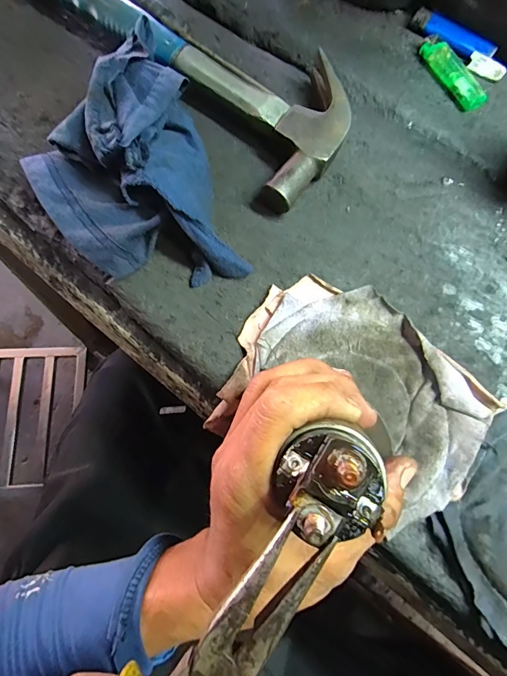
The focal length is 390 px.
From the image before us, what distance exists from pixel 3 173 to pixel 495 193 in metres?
0.400

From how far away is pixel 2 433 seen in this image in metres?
0.820

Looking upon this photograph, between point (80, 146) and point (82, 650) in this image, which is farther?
point (80, 146)

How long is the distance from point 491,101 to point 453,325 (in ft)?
0.714

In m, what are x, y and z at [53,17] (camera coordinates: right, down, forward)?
(-0.191, -0.306, 0.343)

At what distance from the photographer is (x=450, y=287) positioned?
303mm

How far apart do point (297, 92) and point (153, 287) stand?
0.221 m

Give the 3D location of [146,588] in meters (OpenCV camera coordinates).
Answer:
(-0.063, 0.145, 0.232)

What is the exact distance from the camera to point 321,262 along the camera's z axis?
304 mm

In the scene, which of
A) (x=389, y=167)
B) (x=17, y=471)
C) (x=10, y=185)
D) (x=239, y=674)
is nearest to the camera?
(x=239, y=674)

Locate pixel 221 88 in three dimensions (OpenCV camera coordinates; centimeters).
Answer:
(-2.6, -20.5, 30.7)

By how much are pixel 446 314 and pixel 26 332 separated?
1.143 m

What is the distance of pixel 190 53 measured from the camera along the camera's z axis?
309 millimetres

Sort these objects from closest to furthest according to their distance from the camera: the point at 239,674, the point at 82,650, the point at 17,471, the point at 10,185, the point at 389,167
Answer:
the point at 239,674 < the point at 82,650 < the point at 10,185 < the point at 389,167 < the point at 17,471

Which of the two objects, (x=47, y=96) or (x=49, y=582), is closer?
(x=49, y=582)

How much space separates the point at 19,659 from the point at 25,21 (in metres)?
0.502

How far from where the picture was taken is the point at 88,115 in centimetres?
25.5

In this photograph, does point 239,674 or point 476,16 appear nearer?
point 239,674

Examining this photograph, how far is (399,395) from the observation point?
0.268 metres

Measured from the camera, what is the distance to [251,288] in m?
0.293

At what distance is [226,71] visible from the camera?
1.021ft

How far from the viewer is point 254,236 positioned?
308 millimetres
